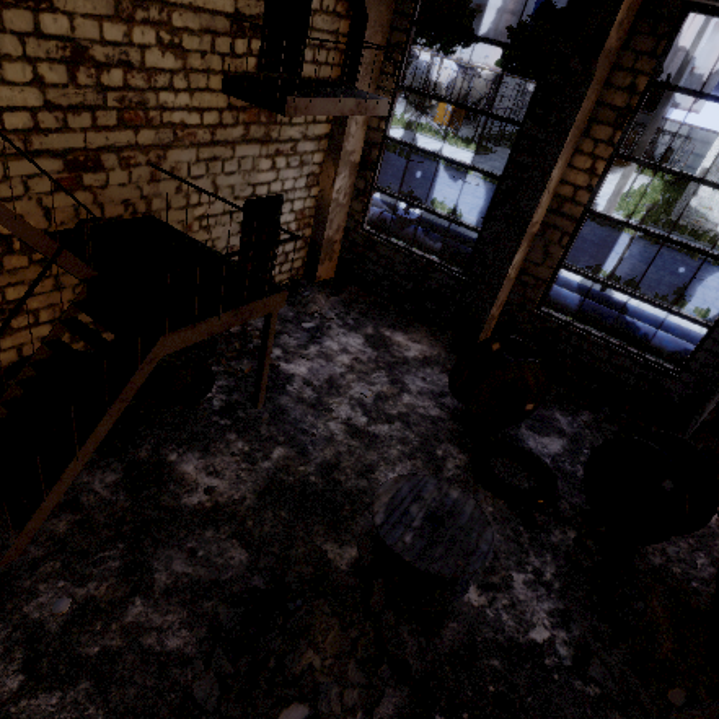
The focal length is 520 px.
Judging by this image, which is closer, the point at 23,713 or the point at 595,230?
the point at 23,713

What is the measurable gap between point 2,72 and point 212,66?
3227 mm

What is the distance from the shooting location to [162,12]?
7.36 metres

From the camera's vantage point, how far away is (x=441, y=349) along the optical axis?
11698 mm

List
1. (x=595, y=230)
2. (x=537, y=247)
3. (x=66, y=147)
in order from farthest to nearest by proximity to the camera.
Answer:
(x=595, y=230)
(x=537, y=247)
(x=66, y=147)

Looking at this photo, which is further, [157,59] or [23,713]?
[157,59]

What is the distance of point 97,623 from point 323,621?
2.40 metres

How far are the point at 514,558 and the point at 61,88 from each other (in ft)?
28.2

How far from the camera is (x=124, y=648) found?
16.2 ft

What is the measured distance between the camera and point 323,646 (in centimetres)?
533

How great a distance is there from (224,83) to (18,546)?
7439mm

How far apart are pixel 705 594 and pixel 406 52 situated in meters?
10.8

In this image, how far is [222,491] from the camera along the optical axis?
694 cm

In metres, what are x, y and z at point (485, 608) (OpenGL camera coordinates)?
(1.55, -3.15, -6.41)

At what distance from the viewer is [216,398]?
28.1ft

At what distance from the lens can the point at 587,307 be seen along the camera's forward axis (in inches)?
542

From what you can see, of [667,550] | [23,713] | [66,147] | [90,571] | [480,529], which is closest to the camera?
[23,713]

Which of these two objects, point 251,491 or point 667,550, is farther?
point 667,550

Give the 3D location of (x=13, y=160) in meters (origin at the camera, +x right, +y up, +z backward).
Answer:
(-4.38, 2.48, -6.52)

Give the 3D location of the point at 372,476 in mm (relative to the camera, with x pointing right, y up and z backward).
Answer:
(176, -1831, -7910)

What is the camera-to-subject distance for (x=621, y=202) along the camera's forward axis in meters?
31.2

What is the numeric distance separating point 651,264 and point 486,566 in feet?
66.1

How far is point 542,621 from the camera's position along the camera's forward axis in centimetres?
645
